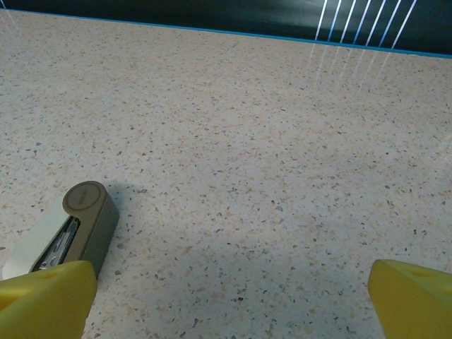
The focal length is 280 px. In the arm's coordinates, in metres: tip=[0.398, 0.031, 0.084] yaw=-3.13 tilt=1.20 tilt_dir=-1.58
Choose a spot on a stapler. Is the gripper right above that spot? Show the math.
Stapler: pixel (79, 227)
Going straight down, the gripper lands at: (223, 330)
Offset right in the picture ≈ -0.083 m
Offset up in the picture ≈ 0.045 m
Picture right, in the arm's axes = (cos(yaw), sin(yaw)) = (cos(-3.13), sin(-3.13)) = (-1.000, -0.012)
Picture up, in the arm's axes = (-sin(yaw), cos(yaw)) = (0.012, -1.000)
Move = offset right × picture right + offset up × picture up = -0.083 × (-1.000, -0.012) + 0.045 × (0.012, -1.000) = (0.084, -0.044) m
Target = tip + move = (0.398, 0.031) + (0.084, -0.044) = (0.482, -0.013) m
Length of the move = √(0.084² + (-0.044)²) = 0.095 m
Lined up (within 0.02 m)? 0.095 ≥ 0.02, so no
